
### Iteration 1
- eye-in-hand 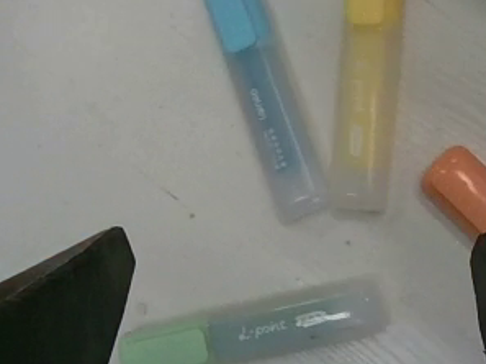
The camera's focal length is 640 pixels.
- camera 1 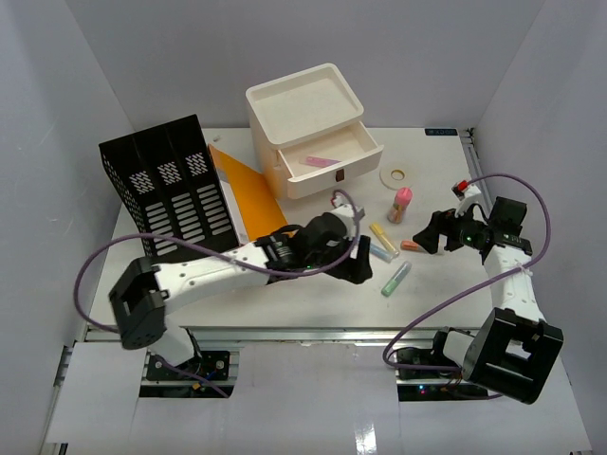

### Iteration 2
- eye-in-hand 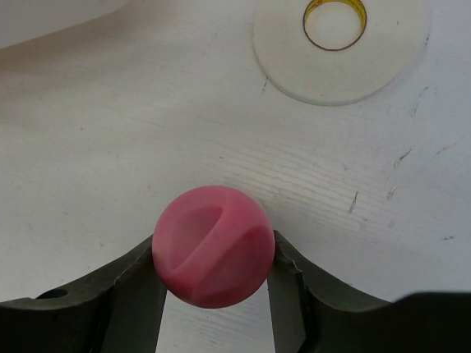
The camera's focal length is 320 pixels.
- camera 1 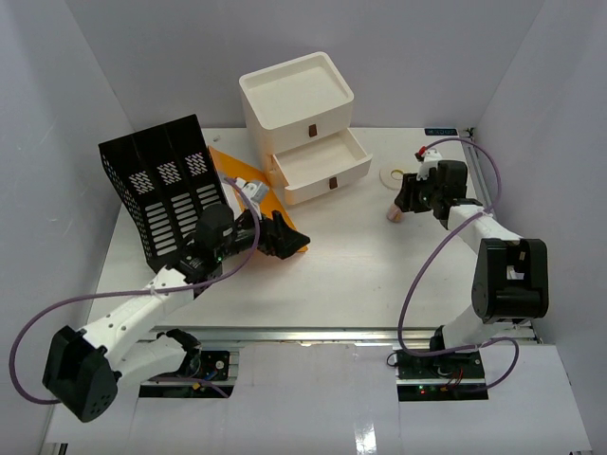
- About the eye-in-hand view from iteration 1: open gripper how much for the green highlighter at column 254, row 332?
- Something like 2.4 centimetres.
